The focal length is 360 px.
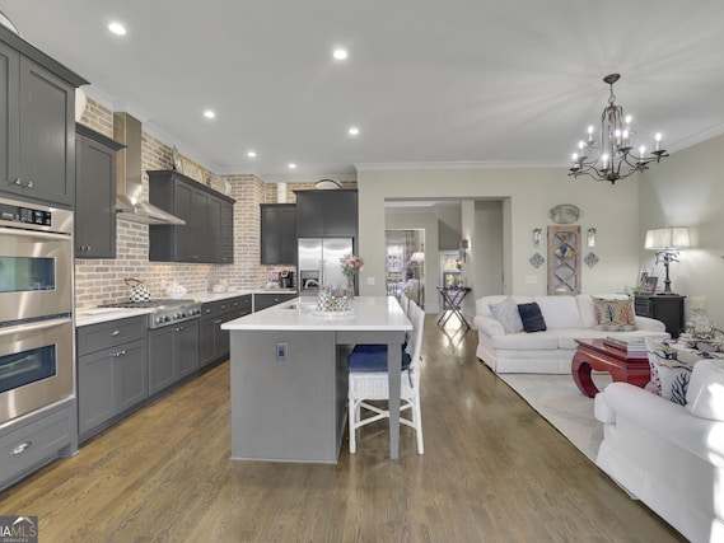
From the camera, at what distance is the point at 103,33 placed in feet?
8.52

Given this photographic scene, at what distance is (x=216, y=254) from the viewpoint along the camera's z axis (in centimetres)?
541

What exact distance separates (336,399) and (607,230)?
5.66 metres

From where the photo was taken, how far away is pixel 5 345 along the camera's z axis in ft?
6.49

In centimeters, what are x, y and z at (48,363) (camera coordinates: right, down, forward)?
(-197, 58, 226)

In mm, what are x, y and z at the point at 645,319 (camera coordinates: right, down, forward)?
(3654, 622, 4585)

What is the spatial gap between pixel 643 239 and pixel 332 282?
5.05 meters

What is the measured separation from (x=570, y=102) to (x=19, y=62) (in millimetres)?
4487

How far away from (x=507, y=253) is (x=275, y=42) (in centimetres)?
485

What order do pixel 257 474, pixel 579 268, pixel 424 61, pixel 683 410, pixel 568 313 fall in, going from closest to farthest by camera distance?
pixel 683 410 → pixel 257 474 → pixel 424 61 → pixel 568 313 → pixel 579 268

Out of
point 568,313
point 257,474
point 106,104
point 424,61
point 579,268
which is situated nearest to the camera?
point 257,474

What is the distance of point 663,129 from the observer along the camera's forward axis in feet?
14.8

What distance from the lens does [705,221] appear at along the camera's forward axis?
186 inches

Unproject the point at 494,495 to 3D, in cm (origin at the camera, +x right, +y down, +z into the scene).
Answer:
(75, 127, 203)

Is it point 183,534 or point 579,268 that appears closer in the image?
point 183,534

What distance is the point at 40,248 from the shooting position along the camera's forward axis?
218 centimetres

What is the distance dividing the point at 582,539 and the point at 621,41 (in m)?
3.29

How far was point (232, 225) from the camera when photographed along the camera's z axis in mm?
6067

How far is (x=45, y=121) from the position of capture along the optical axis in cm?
227

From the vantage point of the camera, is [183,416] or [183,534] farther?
[183,416]

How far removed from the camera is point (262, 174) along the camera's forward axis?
6.62m

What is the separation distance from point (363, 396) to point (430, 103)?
2947 mm

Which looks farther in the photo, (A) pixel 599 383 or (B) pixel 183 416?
(A) pixel 599 383
